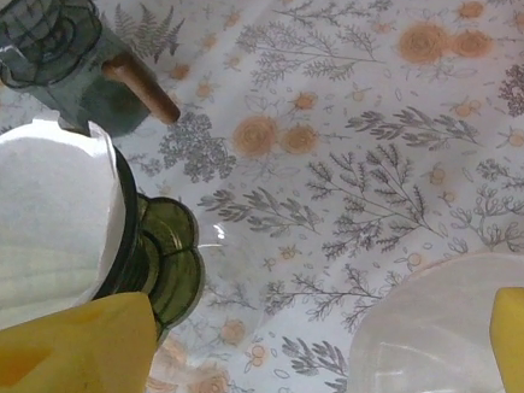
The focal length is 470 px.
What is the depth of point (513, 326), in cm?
8.4
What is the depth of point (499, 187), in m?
0.35
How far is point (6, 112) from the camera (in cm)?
50.1
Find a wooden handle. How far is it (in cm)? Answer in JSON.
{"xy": [124, 68], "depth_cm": 36.6}
